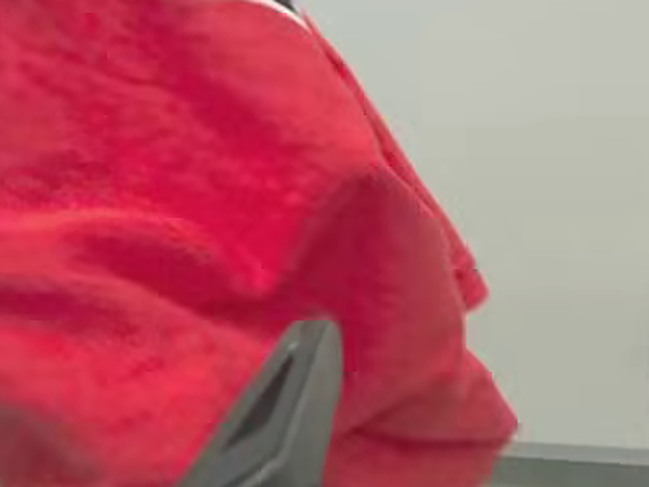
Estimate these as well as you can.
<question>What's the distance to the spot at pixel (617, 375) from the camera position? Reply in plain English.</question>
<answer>The spot at pixel (617, 375) has a depth from the camera of 72.9 centimetres.</answer>
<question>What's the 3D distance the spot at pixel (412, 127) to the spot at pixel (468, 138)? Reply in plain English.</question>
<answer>The Euclidean distance from the spot at pixel (412, 127) to the spot at pixel (468, 138) measures 5.2 centimetres.</answer>
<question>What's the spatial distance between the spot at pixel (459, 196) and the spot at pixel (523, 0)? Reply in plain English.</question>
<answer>Between the spot at pixel (459, 196) and the spot at pixel (523, 0), the distance is 17.9 centimetres.</answer>
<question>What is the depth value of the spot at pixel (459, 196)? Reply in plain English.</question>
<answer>From where the picture was taken, the spot at pixel (459, 196) is about 72.8 centimetres away.</answer>
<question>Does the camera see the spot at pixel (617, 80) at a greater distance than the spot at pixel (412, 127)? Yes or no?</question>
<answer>No</answer>
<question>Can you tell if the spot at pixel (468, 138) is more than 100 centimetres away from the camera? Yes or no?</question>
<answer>No</answer>
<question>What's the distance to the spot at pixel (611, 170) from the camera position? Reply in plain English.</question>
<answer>The range from the camera to the spot at pixel (611, 170) is 65.6 centimetres.</answer>
